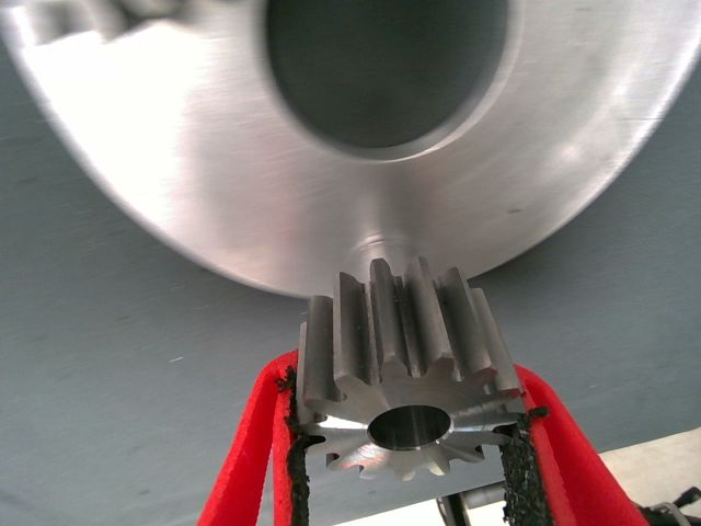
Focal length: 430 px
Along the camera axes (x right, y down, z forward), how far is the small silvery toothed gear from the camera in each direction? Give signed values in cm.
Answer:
(0.8, 1.9, 7.0)
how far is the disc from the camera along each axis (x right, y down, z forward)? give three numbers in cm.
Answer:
(-1.4, -2.7, 9.1)
